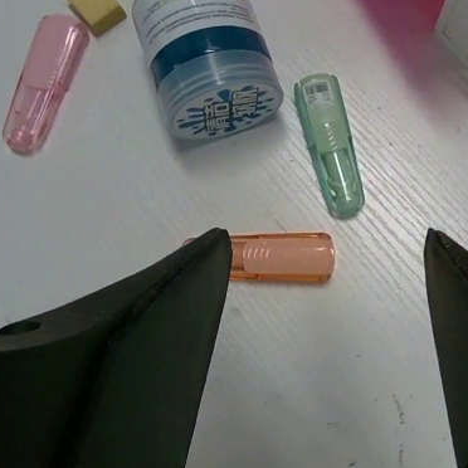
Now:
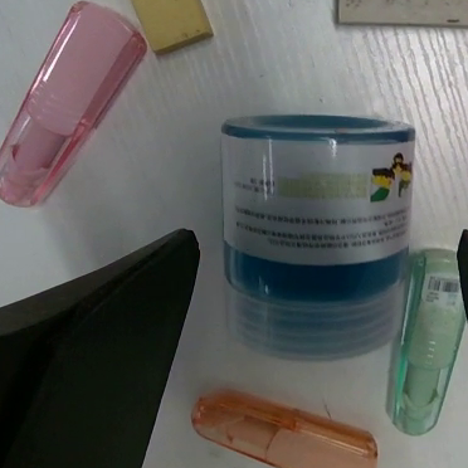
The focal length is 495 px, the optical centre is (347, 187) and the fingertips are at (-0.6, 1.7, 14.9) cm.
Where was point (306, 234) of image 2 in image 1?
[184, 16]
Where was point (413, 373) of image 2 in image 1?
[327, 159]
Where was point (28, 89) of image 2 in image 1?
[21, 71]
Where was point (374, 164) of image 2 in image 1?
out of view
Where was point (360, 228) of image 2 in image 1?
[215, 7]
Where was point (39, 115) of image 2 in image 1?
[28, 81]
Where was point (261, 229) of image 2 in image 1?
[160, 29]
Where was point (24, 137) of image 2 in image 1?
[22, 102]
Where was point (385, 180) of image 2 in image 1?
out of view
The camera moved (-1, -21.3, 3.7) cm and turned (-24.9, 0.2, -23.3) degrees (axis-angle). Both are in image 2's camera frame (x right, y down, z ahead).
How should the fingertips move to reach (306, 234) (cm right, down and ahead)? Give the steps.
In image 1: (184, 16)
Lens distortion: small
With the camera's turn undone = (184, 16) rotated by (24.9, -0.2, 23.3) degrees = (288, -365)
Parallax in y = -365 − 234 = -599 px
Pixels from centre = -365 − 187 = -552 px
Depth = (focal length × move down − pixels from centre × move ahead) / parallax = (495 × (-21.3) − (-552) × 3.7) / (-599) = (-10543.5 − (-2042.4)) / (-599) = -8501.1 / (-599) = 14.2 cm
Right of the camera = (x − centre x) × depth / focal length = (306 − 347) × 14.2 / 495 = -1.2 cm
Down from the camera = (y − centre y) × depth / focal length = (234 − 187) × 14.2 / 495 = 1.3 cm
From the fingertips = (right, down, depth) − fingertips = (-1.2, 1.3, 14.2) − (-0.6, 1.7, 14.9) = (-0.6, -0.4, -0.7) cm
Is that point where the fingertips would close? yes
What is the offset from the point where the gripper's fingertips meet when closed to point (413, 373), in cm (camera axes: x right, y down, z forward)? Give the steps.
In image 1: (327, 159)
Lens distortion: small
With the camera's turn undone = (327, 159) rotated by (24.9, -0.2, 23.3) degrees = (385, -78)
Parallax in y = -78 − 373 = -451 px
Pixels from centre = -78 − 187 = -265 px
Depth = (focal length × move down − pixels from centre × move ahead) / parallax = (495 × (-21.3) − (-265) × 3.7) / (-451) = (-10543.5 − (-980.5)) / (-451) = -9563 / (-451) = 21.2 cm
Right of the camera = (x − centre x) × depth / focal length = (413 − 347) × 21.2 / 495 = 2.8 cm
Down from the camera = (y − centre y) × depth / focal length = (373 − 187) × 21.2 / 495 = 8.0 cm
From the fingertips = (right, down, depth) − fingertips = (2.8, 8.0, 21.2) − (-0.6, 1.7, 14.9) = (3.4, 6.3, 6.3) cm
Is that point where the fingertips would close? no
